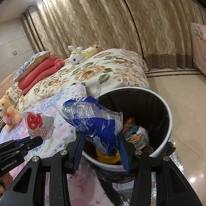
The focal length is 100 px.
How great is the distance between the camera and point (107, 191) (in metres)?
0.18

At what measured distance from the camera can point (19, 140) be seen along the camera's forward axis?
0.14m

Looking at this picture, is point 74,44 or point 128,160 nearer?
point 128,160

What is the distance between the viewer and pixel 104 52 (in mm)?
765

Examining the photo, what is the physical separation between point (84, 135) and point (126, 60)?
64.2 centimetres

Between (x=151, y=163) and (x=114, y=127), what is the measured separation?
0.186 feet

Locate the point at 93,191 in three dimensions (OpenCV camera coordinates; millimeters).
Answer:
(-18, 189, 145)

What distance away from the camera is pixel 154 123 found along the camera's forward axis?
0.21 meters

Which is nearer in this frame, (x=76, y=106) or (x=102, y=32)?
(x=76, y=106)

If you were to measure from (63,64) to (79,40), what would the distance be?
1.889 feet

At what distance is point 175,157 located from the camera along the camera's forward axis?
294mm

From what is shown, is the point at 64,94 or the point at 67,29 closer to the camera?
the point at 64,94

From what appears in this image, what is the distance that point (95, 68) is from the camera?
514 mm

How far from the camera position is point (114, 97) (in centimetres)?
27.0

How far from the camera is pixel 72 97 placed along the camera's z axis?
0.39 m

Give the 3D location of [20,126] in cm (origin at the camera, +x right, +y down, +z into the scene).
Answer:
(-45.9, 12.4, 38.8)

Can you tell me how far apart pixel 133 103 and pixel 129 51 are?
924 mm
